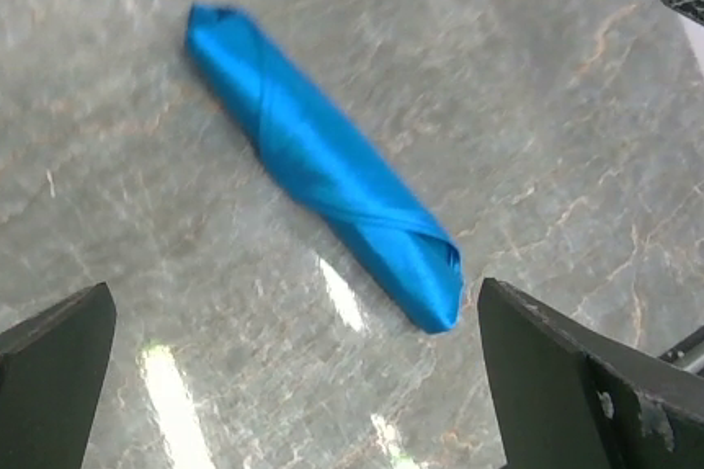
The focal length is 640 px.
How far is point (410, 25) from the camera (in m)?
0.52
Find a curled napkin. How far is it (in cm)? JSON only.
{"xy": [309, 144], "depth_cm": 39.0}
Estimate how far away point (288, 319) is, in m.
0.40
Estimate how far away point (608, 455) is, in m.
0.09
